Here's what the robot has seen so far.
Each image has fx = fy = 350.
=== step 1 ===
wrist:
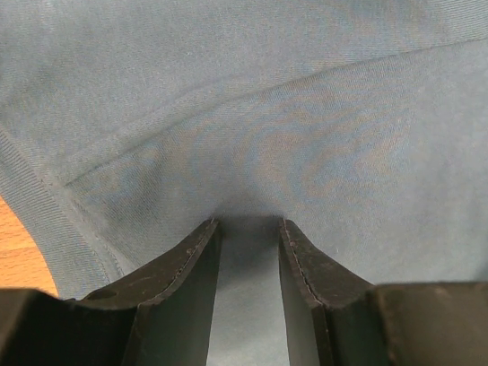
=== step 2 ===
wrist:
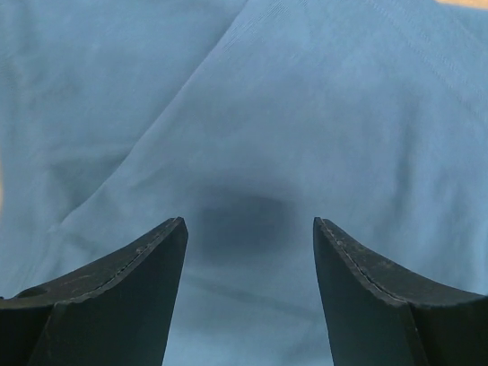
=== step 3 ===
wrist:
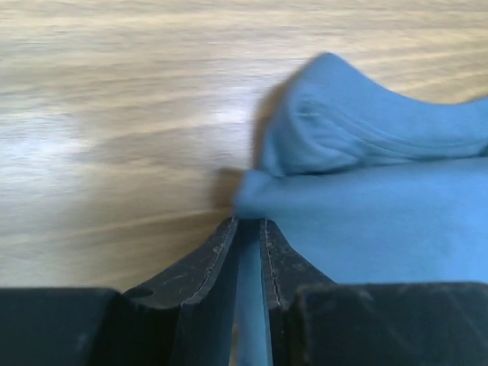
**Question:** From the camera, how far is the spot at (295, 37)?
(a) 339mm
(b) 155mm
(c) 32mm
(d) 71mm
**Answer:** b

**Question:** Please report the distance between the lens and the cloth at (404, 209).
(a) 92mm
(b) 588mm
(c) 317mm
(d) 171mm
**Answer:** d

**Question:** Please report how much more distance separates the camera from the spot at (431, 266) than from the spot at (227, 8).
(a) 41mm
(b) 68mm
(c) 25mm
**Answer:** a

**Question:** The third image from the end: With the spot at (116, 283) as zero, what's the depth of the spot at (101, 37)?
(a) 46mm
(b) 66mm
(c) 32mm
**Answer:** c

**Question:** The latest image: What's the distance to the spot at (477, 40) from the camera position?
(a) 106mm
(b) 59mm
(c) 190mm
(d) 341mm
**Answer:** c

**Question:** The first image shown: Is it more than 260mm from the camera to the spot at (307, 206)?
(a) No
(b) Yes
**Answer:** a

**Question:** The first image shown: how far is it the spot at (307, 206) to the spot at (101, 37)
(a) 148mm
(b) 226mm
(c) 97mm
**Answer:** c

